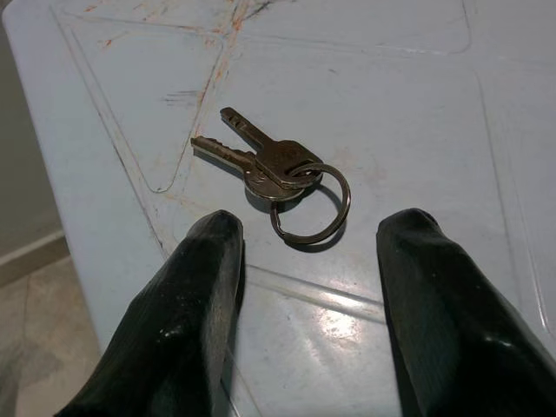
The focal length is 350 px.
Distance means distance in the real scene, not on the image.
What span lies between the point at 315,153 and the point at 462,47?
0.083m

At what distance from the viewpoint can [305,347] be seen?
0.092 m

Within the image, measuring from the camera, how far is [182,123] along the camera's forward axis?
0.135 meters

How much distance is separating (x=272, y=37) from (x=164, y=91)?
0.178 feet

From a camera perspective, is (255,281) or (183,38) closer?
(255,281)

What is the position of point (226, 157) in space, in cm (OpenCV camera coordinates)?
(-1.8, -1.6, 12.0)

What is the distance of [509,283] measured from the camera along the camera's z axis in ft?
0.305

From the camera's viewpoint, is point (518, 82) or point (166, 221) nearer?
point (166, 221)

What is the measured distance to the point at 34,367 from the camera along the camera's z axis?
0.811 m

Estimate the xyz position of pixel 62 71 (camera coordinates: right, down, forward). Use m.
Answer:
(-0.099, -0.060, 0.159)

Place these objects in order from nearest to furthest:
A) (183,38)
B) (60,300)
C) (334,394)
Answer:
(334,394) → (183,38) → (60,300)

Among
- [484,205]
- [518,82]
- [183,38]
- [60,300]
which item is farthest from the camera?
[60,300]

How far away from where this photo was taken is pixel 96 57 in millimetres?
162

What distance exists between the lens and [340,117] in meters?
0.130

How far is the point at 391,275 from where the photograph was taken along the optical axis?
9.7cm

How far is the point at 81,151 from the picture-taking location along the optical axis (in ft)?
0.431

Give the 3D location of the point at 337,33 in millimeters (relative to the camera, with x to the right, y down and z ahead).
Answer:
(26, -76, 156)

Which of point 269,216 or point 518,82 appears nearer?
point 269,216

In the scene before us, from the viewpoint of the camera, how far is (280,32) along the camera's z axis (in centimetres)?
16.0

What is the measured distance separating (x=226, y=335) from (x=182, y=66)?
11.7 centimetres

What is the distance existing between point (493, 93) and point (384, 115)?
0.140 ft

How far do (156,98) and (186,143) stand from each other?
0.030 m

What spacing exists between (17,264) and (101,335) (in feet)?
3.280
